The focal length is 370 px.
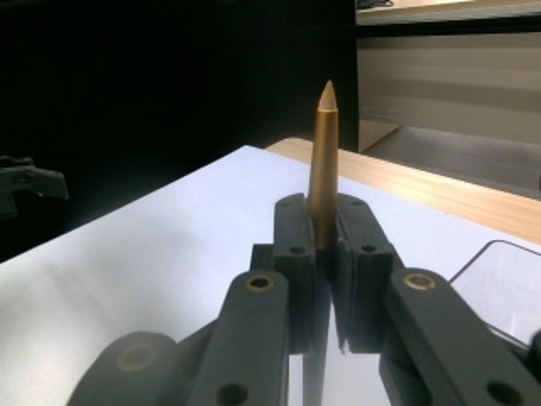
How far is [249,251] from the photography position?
41.4 cm

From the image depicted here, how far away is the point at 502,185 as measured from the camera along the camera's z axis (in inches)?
59.50

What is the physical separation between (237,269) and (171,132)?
3.422 feet

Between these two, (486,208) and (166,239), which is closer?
(486,208)

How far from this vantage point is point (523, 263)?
0.635 ft

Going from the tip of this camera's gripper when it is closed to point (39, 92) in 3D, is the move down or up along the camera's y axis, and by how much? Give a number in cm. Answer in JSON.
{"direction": "up", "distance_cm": 30.7}

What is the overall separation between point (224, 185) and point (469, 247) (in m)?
0.352

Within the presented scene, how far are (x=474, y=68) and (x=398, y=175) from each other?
3.668 feet

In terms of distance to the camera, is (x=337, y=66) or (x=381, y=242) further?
(x=337, y=66)

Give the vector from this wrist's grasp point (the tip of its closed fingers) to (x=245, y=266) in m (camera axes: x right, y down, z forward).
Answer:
(-0.040, 0.061, 0.280)

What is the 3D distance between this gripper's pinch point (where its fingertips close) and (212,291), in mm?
282

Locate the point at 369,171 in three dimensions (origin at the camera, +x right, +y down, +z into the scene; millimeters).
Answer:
(150, -48, 552)

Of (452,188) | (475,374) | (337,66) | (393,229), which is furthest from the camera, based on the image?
(337,66)

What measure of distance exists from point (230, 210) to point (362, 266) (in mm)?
431

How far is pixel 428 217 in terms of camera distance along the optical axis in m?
0.396

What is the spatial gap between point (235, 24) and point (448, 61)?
2.821 ft

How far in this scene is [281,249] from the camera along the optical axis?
0.261 feet

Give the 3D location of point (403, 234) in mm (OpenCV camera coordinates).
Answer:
(140, 33, 380)

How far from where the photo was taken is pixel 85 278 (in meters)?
0.439

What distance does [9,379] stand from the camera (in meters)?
0.331

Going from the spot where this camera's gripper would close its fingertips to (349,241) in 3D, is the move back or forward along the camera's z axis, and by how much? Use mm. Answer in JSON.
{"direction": "back", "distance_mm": 30}

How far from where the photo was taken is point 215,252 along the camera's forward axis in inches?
16.76

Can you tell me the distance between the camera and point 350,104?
1.412m

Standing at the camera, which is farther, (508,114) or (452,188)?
(508,114)

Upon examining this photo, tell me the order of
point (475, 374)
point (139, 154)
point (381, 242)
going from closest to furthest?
point (475, 374) < point (381, 242) < point (139, 154)

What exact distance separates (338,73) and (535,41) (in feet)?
2.133

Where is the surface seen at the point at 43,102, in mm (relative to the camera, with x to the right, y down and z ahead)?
(-620, -275, 1025)
